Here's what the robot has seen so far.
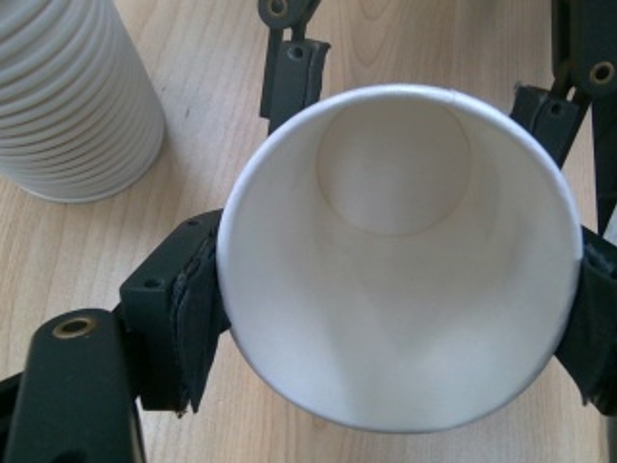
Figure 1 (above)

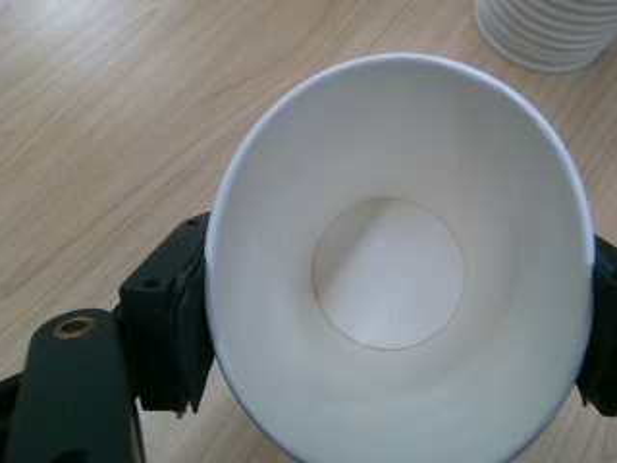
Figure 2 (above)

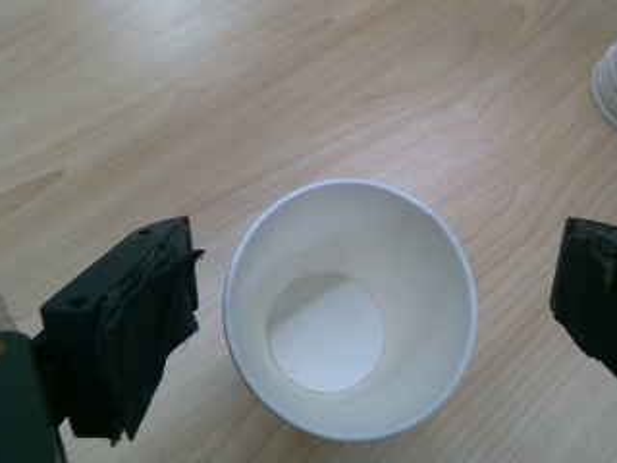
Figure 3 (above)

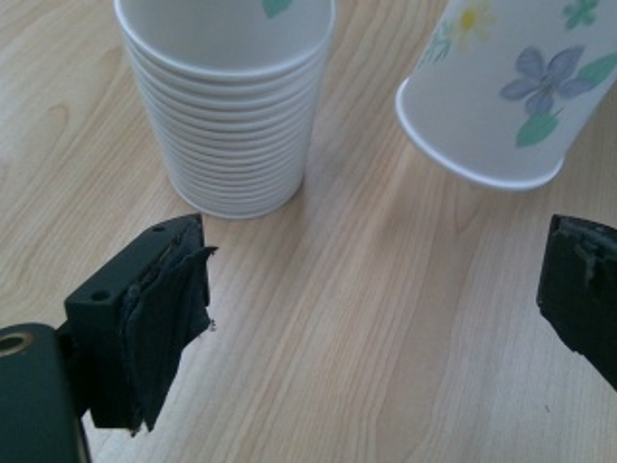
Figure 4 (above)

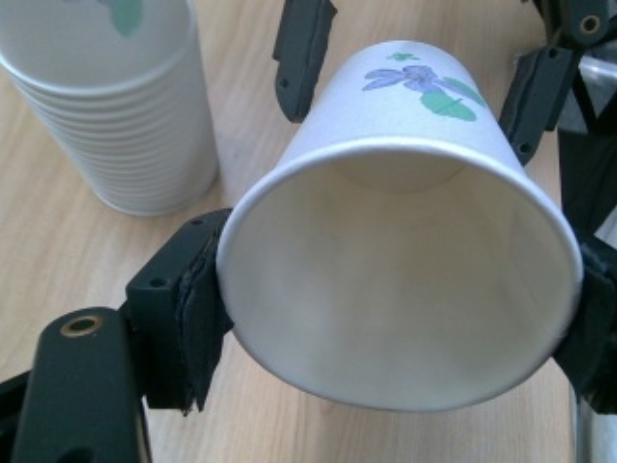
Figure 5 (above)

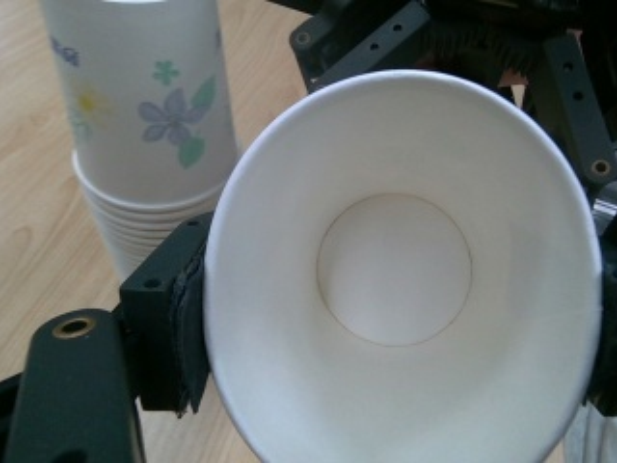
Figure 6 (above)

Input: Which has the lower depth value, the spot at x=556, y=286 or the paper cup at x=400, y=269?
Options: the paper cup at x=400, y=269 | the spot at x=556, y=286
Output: the spot at x=556, y=286
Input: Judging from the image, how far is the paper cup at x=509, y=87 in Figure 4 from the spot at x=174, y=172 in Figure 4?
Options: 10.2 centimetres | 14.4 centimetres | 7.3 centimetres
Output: 14.4 centimetres
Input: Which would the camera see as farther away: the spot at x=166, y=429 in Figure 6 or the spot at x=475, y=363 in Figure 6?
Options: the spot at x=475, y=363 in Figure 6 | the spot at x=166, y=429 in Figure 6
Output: the spot at x=166, y=429 in Figure 6
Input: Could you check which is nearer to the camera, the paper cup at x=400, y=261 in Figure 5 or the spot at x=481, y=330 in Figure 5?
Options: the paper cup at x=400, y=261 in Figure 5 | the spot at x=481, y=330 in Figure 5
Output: the spot at x=481, y=330 in Figure 5
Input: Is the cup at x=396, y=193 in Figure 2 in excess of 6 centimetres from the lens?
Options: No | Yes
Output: Yes
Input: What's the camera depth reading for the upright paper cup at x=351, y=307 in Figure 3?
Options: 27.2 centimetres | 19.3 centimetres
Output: 19.3 centimetres
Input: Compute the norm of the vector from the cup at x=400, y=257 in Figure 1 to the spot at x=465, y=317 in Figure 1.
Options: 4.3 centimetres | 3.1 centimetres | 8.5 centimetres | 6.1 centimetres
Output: 4.3 centimetres
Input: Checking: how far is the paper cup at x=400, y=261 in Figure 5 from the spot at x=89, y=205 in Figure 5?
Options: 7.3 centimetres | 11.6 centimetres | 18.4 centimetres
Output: 18.4 centimetres
